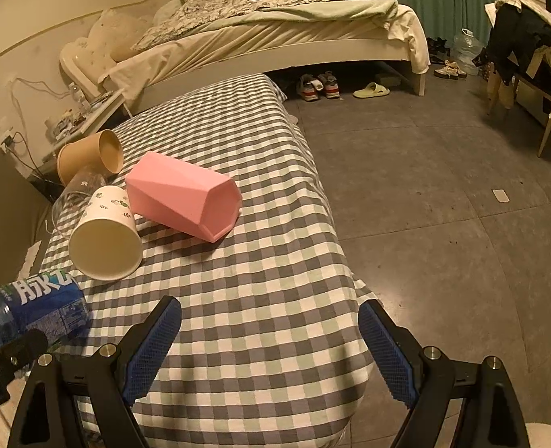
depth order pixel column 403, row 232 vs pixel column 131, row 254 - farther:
Pixel column 403, row 232.
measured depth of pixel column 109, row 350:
2.6 inches.
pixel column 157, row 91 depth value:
47.0 inches.
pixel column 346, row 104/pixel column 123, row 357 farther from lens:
Pixel column 346, row 104.
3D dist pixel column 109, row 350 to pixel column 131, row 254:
5.9 inches.
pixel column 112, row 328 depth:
6.7 inches.
